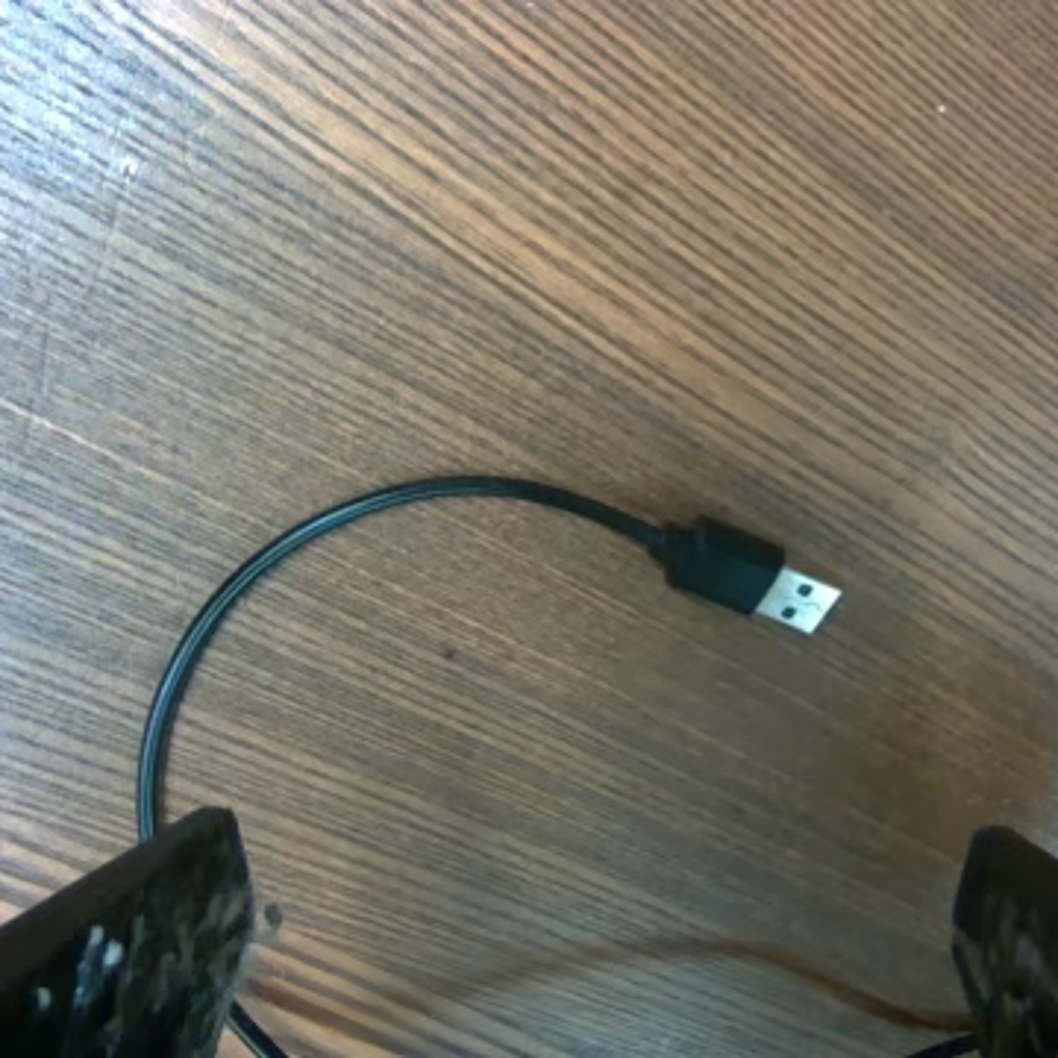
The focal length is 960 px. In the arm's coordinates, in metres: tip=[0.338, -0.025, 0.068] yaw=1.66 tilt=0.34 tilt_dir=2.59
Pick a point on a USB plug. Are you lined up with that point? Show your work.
USB plug: pixel (721, 562)
Where the gripper would land: (517, 632)
Offset right in the image ~ 0.035 m
Offset up in the image ~ 0.014 m
Image right, in the arm's axes = (cos(yaw), sin(yaw)) = (cos(1.66), sin(1.66)) = (-0.089, 0.996)
Image up, in the arm's axes = (-sin(yaw), cos(yaw)) = (-0.996, -0.089)
Move = offset right * image right + offset up * image up = 0.035 * (-0.089, 0.996) + 0.014 * (-0.996, -0.089) = (-0.017, 0.034) m
Goal = tip + move = (0.338, -0.025) + (-0.017, 0.034) = (0.321, 0.009) m
Length of the move = sqrt((-0.017)**2 + 0.034**2) = 0.038 m
Lined up (within 0.02 m)? 0.038 >= 0.02, so no
